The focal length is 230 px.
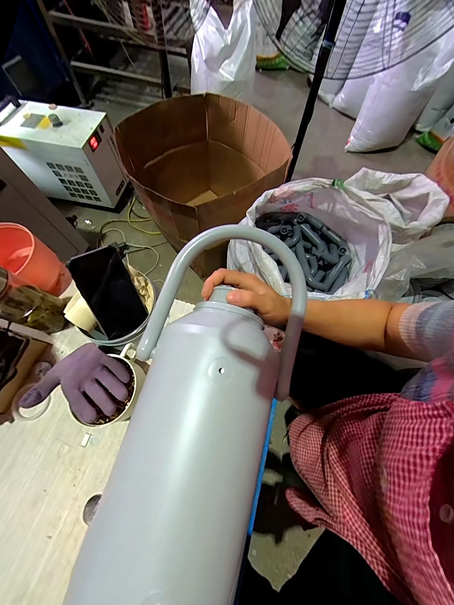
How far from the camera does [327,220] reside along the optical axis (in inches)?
29.19

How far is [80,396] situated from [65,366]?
62 millimetres

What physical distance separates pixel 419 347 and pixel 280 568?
1.02m

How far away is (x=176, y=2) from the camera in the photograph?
1651 mm

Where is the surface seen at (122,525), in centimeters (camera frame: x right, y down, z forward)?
(-9.0, 19.1, 21.8)

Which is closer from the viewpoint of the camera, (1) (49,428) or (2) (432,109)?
(1) (49,428)

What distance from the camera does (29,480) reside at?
41.4 cm

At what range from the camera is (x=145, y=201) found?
0.91 m

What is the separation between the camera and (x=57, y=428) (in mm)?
443

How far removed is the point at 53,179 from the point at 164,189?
1.973ft

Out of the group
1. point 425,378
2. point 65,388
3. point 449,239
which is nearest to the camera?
point 425,378

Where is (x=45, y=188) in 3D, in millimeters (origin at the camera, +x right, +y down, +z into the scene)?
(-1062, -678, 1340)

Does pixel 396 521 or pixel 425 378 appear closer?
pixel 396 521

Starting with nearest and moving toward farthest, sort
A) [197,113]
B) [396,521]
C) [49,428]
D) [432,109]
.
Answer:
[396,521] → [49,428] → [197,113] → [432,109]

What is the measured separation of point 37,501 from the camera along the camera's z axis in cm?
40.3

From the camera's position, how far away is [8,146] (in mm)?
1101

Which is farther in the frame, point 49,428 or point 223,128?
point 223,128

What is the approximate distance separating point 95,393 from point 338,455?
474 mm

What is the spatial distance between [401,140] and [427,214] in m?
1.46

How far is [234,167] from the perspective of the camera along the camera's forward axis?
1297 millimetres

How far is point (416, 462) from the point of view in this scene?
0.24 metres

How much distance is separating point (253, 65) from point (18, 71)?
1.53 metres

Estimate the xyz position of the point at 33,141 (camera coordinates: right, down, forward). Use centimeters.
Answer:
(-92.0, -77.3, 107.1)
